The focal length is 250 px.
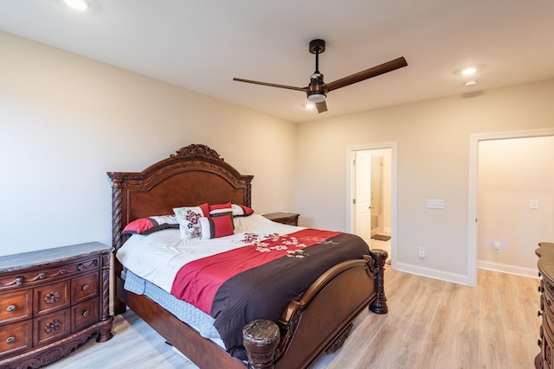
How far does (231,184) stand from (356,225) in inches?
98.6

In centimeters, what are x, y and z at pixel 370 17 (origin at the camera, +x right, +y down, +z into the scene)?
(72, -129, 195)

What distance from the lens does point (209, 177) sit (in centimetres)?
364

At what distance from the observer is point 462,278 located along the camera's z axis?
3.63m

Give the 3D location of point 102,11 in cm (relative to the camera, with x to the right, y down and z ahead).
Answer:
(-132, -131, 190)

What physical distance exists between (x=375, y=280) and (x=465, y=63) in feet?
8.34

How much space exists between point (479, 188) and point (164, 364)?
5133mm

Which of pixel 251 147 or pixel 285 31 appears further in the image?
pixel 251 147

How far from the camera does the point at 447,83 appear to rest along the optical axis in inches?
127

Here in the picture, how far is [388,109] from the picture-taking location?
425cm

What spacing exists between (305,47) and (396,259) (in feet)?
11.7

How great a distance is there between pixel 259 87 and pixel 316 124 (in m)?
2.06

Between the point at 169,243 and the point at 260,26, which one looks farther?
the point at 169,243

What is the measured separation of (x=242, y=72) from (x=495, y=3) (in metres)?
2.25

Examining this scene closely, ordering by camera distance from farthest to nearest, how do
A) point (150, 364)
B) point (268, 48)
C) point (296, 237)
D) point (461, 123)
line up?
point (461, 123)
point (296, 237)
point (268, 48)
point (150, 364)

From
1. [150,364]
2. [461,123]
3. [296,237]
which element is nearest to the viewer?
[150,364]

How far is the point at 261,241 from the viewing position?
270cm

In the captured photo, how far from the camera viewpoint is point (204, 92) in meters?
3.61

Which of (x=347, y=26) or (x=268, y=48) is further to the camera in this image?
(x=268, y=48)

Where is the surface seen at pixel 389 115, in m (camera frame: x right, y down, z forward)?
(1.90, -1.16, 4.23)

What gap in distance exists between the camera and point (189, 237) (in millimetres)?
2693

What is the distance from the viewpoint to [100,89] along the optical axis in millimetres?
2721

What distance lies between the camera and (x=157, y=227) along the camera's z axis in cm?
271
